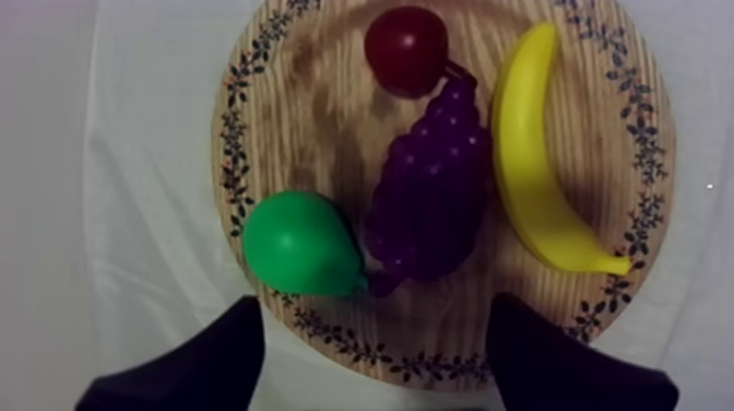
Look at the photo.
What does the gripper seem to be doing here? It seems to be positioned over some toy fruit, perhaps to pick up or arrange a piece.
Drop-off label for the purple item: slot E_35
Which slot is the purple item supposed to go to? The purple item should go to slot E_35.
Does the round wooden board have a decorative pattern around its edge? Yes, a dark leafy vine pattern runs around its edge.
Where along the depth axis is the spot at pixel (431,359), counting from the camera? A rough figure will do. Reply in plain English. From where the picture was taken, the spot at pixel (431,359) is about 12 inches away.
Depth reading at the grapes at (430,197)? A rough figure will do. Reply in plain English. Judging by eye, the grapes at (430,197) are 9 inches from the camera.
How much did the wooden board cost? I can't tell its price from the photo.
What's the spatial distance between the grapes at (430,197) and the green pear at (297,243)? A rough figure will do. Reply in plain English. The grapes at (430,197) and the green pear at (297,243) are 3 inches apart.
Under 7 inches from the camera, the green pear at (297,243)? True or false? false
